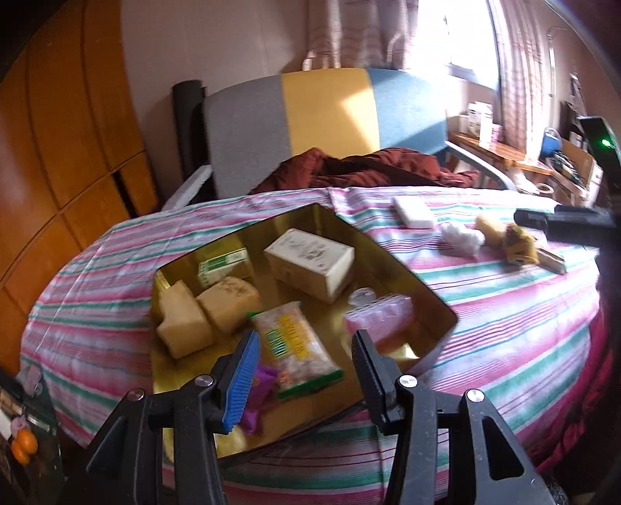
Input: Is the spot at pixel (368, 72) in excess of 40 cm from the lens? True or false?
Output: true
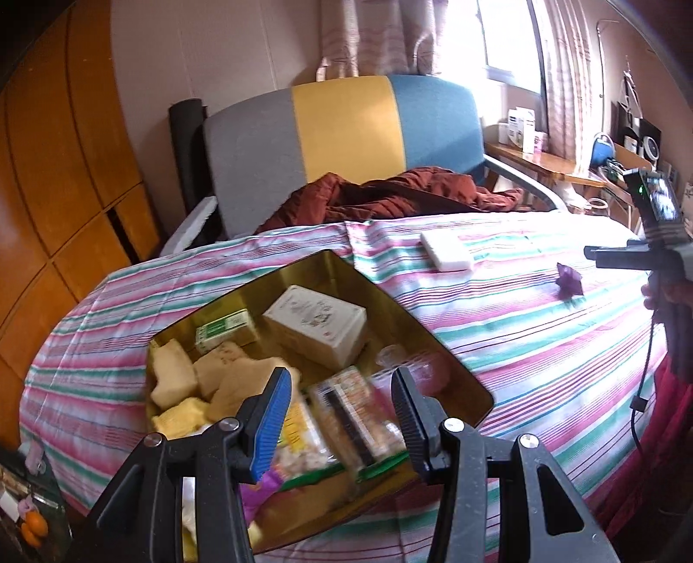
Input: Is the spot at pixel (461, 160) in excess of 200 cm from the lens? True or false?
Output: false
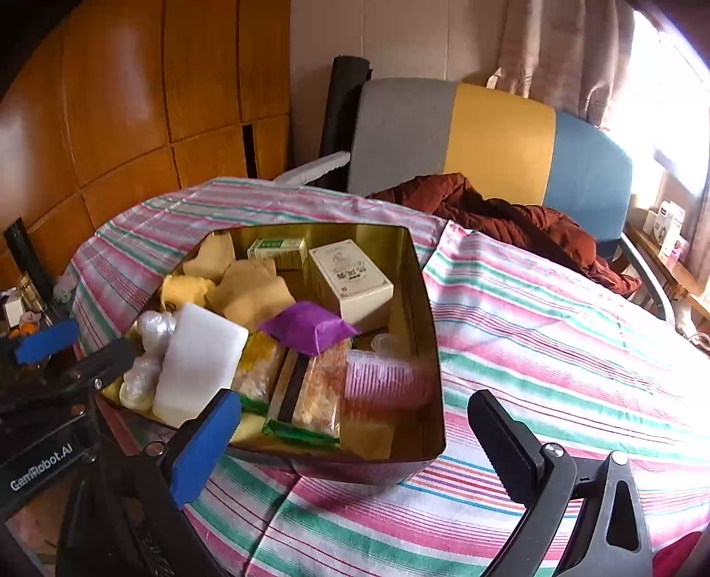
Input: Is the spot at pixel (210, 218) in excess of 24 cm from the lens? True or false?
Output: true
